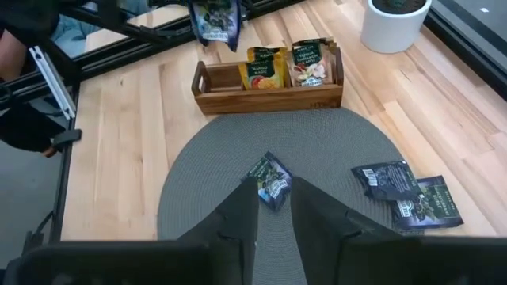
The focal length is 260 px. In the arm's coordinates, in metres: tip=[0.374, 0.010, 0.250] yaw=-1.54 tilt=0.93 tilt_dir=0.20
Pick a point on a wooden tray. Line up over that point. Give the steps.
Wooden tray: at (223, 96)
Going straight down, the gripper lands at: (304, 262)
Error right in the picture ≈ -0.104 m
Error up in the picture ≈ 0.249 m
Picture right, in the arm's axes = (cos(yaw), sin(yaw)) = (cos(-1.54), sin(-1.54)) = (0.031, -1.000)
Picture up, in the arm's axes = (-sin(yaw), cos(yaw)) = (1.000, 0.031)
Move = error right · picture right + error up · picture up = -0.104 · (0.031, -1.000) + 0.249 · (1.000, 0.031) = (0.246, 0.112) m
Goal = tip + move = (0.374, 0.010) + (0.246, 0.112) = (0.620, 0.122) m
Length of the move = √(0.246² + 0.112²) = 0.270 m
Lined up before the move (within 0.02 m)? 0.270 ≥ 0.02, so no
